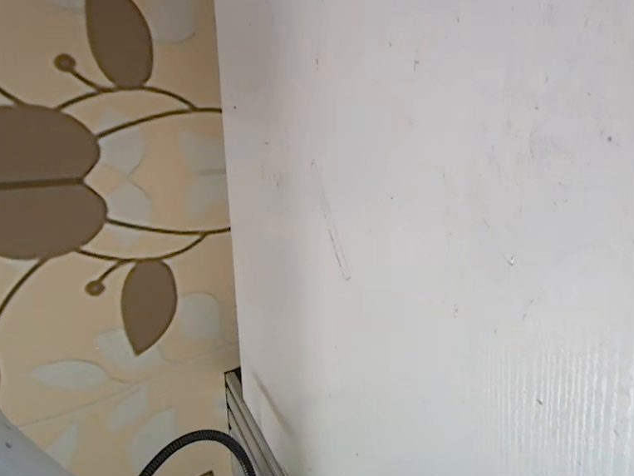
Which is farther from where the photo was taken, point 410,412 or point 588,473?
point 410,412

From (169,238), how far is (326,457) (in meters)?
0.372

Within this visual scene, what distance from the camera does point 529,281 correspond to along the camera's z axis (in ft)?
0.669

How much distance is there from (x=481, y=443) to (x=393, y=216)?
12.1cm

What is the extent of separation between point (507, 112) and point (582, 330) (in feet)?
0.274

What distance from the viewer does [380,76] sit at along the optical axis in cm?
30.7

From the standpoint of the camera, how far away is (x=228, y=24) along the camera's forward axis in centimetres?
60.1

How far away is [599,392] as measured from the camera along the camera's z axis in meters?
0.175

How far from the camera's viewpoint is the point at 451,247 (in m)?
0.256

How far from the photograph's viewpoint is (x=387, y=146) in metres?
0.307

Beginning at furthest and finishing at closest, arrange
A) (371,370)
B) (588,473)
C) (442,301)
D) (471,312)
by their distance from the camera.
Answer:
(371,370) → (442,301) → (471,312) → (588,473)

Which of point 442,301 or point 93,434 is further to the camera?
point 93,434

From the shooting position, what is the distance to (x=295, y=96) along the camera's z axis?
446mm

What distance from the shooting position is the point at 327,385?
0.457m

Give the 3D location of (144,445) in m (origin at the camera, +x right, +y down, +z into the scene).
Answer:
(-0.198, 0.244, 0.828)

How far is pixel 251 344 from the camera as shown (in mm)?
677

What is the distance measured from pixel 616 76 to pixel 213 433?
0.645 m

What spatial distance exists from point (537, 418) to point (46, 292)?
0.642 meters

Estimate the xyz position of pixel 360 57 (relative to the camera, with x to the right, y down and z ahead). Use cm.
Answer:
(2.6, -9.7, 32.7)

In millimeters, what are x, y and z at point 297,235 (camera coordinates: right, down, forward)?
(-10, -2, 478)

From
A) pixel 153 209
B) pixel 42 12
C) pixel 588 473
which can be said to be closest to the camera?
pixel 588 473

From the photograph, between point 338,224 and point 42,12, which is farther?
point 42,12

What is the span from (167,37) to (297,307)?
1.205 feet
